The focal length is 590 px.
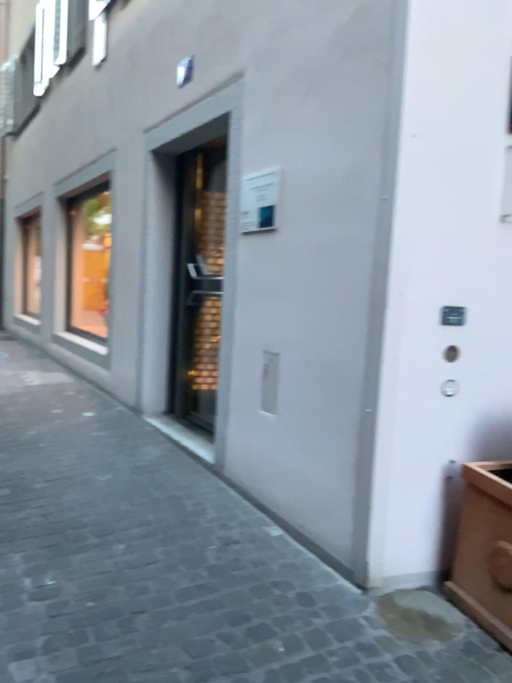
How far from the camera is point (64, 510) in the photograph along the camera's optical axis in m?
2.93

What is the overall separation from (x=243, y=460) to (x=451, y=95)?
2072mm

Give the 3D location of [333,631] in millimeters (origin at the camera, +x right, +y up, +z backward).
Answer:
(276, -1026, -2103)

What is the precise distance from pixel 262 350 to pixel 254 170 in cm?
98

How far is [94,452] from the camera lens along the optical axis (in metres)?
3.80

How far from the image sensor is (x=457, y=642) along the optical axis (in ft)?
6.80

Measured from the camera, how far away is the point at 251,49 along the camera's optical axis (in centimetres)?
322

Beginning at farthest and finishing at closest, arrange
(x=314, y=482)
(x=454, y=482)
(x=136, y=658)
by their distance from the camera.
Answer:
(x=314, y=482) → (x=454, y=482) → (x=136, y=658)

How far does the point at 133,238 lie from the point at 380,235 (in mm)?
3029

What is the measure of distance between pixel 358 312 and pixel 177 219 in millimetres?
2536

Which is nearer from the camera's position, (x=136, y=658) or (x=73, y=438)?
(x=136, y=658)

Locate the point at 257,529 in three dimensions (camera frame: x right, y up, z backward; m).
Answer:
(0.00, -0.90, -2.83)

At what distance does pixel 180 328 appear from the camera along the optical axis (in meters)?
4.71

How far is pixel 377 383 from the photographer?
2285mm

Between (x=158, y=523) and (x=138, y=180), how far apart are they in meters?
2.96

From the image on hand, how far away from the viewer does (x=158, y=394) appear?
4.75 meters

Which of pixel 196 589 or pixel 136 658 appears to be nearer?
pixel 136 658

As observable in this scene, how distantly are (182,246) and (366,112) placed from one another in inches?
95.8

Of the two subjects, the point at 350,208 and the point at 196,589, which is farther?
the point at 350,208

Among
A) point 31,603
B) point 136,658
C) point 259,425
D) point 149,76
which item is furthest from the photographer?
point 149,76

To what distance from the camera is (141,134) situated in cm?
473

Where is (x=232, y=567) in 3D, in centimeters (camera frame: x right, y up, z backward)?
(-10, -95, -248)

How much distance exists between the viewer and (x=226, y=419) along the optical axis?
11.2ft
